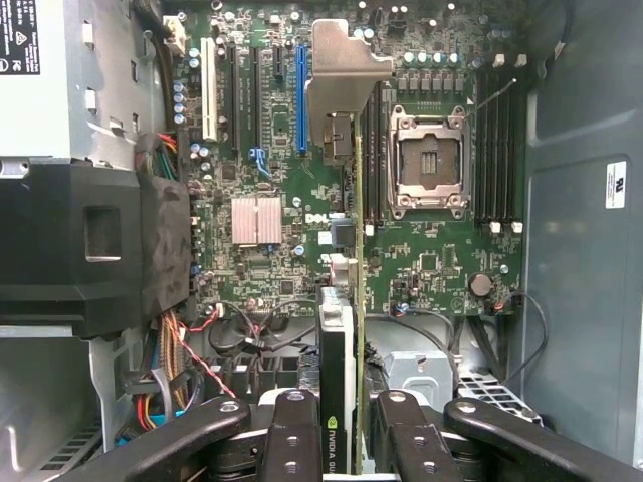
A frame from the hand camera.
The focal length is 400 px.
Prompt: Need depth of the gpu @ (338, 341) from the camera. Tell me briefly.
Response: About 0.124 m from the camera.

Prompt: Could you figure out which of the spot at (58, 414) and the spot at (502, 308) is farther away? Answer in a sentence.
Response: That's the spot at (502, 308).

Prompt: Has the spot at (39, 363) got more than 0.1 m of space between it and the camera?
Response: yes

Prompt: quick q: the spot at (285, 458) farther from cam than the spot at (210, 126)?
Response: no

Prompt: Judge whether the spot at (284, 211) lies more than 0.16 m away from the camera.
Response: yes

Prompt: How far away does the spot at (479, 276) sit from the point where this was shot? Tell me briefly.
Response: Roughly 0.368 m from the viewpoint.

